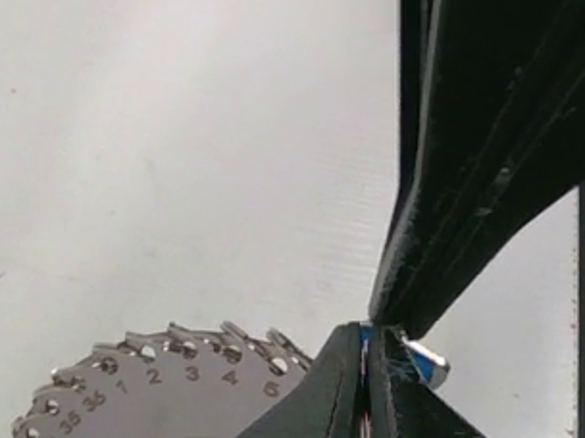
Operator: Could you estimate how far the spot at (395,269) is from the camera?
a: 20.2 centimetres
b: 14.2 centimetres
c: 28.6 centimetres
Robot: b
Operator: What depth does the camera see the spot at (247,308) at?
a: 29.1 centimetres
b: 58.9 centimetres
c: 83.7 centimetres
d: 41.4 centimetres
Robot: a
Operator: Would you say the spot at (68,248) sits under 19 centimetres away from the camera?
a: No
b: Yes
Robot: a
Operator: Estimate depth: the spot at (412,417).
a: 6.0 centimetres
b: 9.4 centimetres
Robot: b
